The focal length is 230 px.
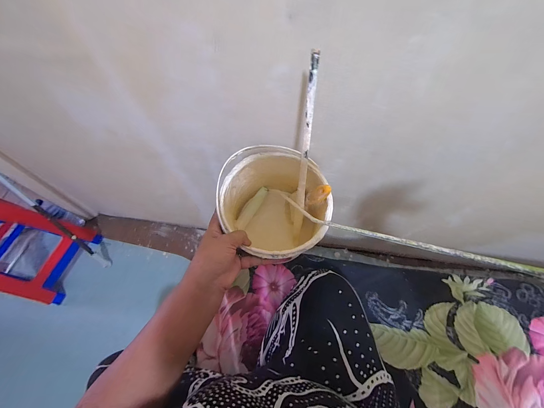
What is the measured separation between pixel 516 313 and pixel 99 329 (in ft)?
4.575

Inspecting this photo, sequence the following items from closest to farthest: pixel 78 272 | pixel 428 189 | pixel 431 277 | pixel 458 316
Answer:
pixel 458 316 → pixel 431 277 → pixel 428 189 → pixel 78 272

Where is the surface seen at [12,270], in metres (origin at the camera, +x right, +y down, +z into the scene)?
(-1.146, 0.293, 1.025)

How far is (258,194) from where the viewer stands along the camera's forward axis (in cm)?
52.2

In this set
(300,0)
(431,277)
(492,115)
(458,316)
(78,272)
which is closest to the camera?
(300,0)

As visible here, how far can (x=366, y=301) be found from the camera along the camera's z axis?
0.542 metres

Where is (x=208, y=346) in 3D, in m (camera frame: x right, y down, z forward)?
(-0.137, 0.309, 0.503)

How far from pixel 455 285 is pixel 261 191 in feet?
1.674

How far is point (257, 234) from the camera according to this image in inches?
19.57

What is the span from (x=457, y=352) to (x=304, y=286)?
33.5 centimetres

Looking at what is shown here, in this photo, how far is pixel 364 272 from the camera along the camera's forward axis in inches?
22.98

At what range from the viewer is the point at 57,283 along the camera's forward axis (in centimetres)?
98.3

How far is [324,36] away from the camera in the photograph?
350mm

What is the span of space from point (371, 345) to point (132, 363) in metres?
0.370

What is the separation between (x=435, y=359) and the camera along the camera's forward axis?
469 millimetres

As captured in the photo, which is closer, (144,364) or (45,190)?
(144,364)

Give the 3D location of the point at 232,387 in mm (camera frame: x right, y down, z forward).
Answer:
(-46, 214, 270)

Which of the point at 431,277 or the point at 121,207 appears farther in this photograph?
the point at 121,207

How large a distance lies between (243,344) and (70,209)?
1.080m

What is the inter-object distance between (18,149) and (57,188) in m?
0.202

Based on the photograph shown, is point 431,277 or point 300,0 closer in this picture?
point 300,0

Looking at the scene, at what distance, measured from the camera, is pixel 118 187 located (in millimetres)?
1045

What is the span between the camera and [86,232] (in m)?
0.955
